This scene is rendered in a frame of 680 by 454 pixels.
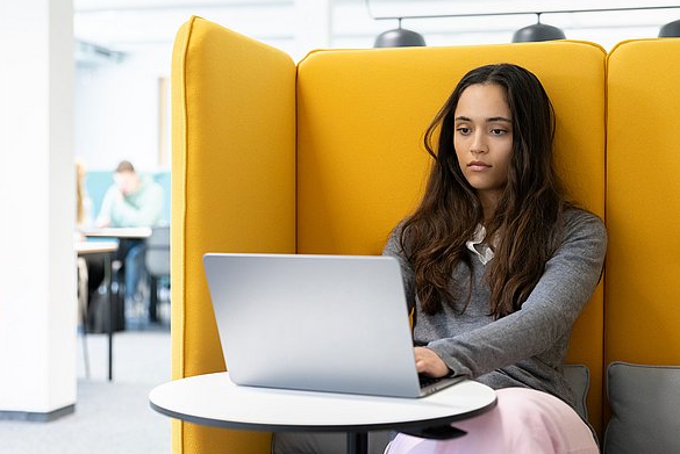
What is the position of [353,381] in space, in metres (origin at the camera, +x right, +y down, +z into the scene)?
(0.02, 0.22, 1.32)

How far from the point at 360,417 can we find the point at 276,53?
1141 millimetres

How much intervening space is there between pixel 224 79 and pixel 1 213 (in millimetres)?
2608

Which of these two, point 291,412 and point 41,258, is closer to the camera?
point 291,412

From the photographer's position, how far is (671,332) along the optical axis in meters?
1.99

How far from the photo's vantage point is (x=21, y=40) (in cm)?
415

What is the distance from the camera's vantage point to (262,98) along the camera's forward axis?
2.03 meters

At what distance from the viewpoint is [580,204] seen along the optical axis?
200 centimetres

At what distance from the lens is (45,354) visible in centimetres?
408

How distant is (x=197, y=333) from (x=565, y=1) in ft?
26.4

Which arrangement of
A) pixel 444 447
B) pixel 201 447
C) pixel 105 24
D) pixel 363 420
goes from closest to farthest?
1. pixel 363 420
2. pixel 444 447
3. pixel 201 447
4. pixel 105 24

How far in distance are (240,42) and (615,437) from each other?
1120 millimetres

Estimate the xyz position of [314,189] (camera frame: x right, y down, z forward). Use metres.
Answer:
(-0.06, -0.09, 2.23)

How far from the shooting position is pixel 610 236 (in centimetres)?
201

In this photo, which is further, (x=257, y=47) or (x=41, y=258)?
(x=41, y=258)

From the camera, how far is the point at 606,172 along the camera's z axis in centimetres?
203

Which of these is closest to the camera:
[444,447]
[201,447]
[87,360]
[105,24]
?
[444,447]

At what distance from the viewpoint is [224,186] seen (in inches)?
73.7

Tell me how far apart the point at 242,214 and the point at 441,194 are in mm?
432

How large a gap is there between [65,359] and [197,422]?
3.20m

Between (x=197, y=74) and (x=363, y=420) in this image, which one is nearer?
(x=363, y=420)

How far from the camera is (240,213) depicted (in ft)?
6.34

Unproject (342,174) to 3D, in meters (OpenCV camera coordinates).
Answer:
(0.01, -0.12, 2.20)
